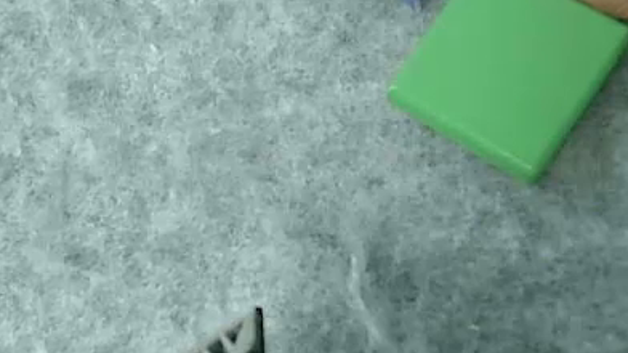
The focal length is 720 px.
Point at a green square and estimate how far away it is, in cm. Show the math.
Pixel: (513, 60)
Edges: (437, 18), (581, 110)
Size in pixels = √((581 − 437)² + (110 − 18)²) = 171 px
Physical size ≈ 3.5 cm
Distance = focal length × physical size / size in pixels = 720 × 3.5 / 171 = 14.7 cm
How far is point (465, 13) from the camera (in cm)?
14.7
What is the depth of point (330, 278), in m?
0.15
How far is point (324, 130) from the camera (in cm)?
16.1
